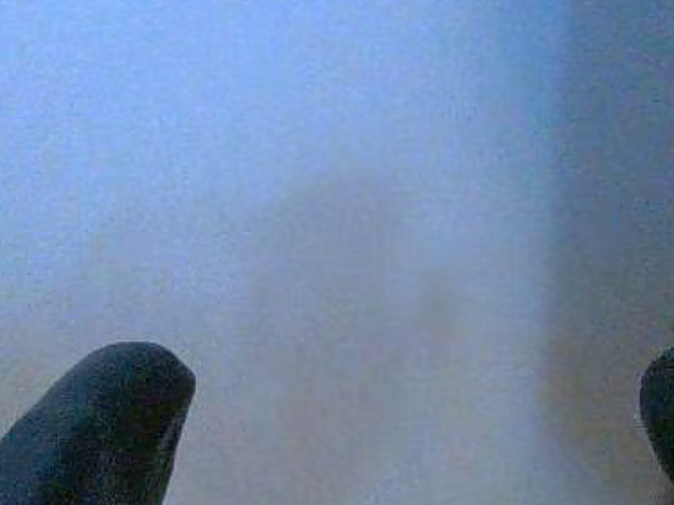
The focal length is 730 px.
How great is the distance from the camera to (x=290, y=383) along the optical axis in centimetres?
42.3

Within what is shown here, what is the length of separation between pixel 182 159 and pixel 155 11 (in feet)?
0.212

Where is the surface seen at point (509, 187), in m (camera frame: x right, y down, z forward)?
(0.082, -0.030, 0.345)

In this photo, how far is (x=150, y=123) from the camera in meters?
0.318

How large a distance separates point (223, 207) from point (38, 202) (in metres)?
0.083

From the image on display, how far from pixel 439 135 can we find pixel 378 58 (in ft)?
0.150

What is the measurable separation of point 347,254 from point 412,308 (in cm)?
5.2

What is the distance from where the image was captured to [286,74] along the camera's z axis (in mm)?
306

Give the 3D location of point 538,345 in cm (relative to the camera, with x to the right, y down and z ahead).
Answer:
(11.6, 5.4, 41.3)

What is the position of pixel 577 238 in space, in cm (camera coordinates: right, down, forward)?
(12.2, -0.7, 36.6)

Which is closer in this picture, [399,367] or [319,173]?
[319,173]

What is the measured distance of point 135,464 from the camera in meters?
0.086

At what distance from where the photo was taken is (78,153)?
0.325 m

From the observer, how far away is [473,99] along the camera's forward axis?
317mm

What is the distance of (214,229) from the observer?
352 mm

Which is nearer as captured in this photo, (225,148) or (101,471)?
(101,471)

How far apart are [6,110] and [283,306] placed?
0.158 m

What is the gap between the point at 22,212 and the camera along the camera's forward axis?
342 mm

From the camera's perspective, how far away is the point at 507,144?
0.330 metres

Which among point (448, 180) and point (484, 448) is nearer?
point (448, 180)

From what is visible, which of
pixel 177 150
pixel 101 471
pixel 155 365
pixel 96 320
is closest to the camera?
pixel 101 471

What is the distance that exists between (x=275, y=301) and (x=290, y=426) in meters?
0.105

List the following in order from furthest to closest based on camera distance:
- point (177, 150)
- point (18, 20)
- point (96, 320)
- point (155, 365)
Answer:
point (96, 320), point (177, 150), point (18, 20), point (155, 365)
